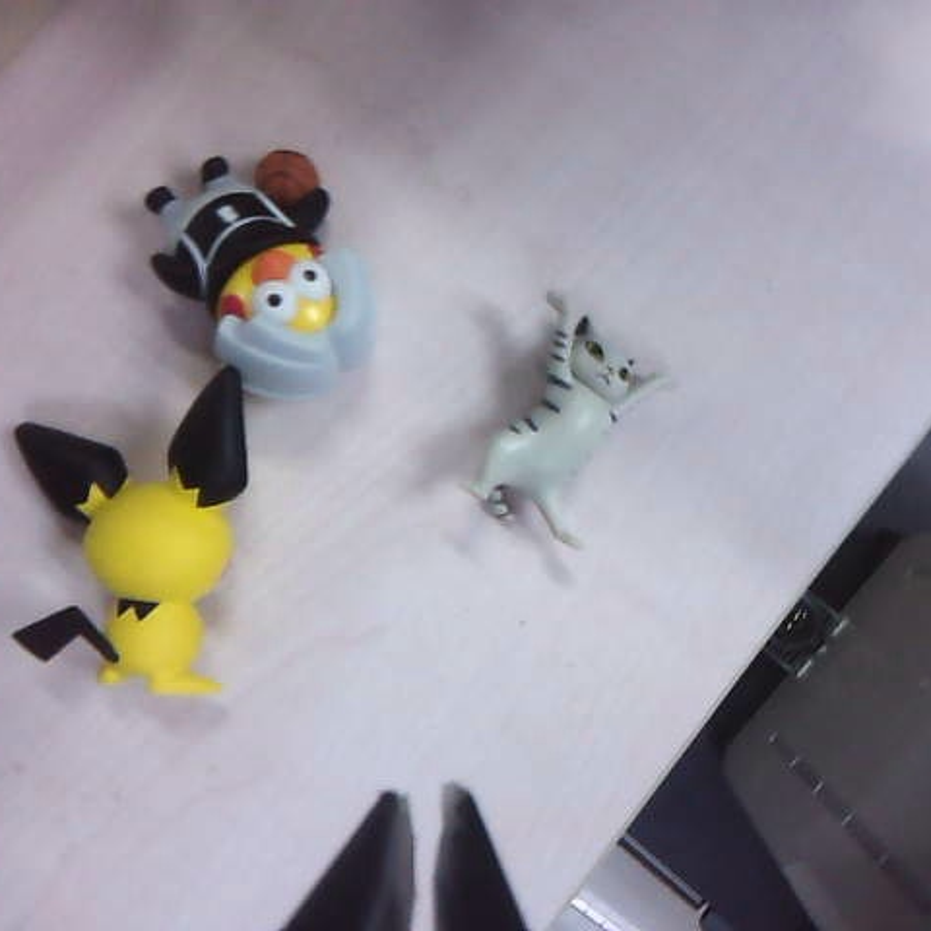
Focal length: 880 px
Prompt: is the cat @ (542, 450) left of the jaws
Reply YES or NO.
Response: NO

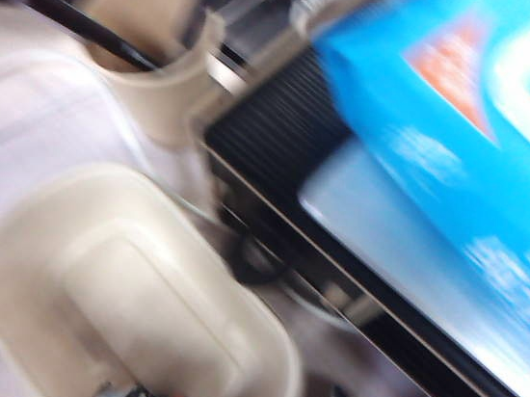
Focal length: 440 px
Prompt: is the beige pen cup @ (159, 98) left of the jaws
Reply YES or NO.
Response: YES

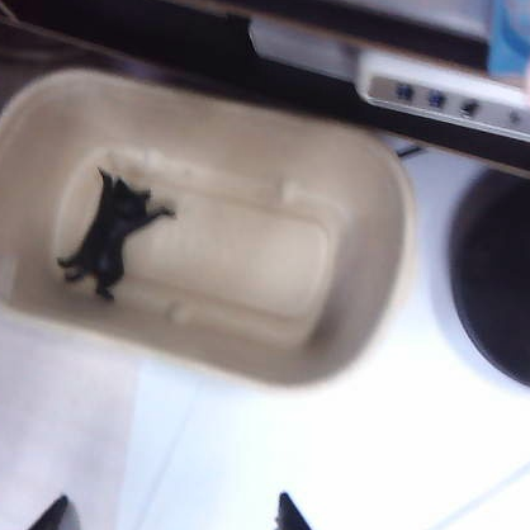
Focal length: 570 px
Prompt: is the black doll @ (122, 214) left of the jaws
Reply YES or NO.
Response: YES

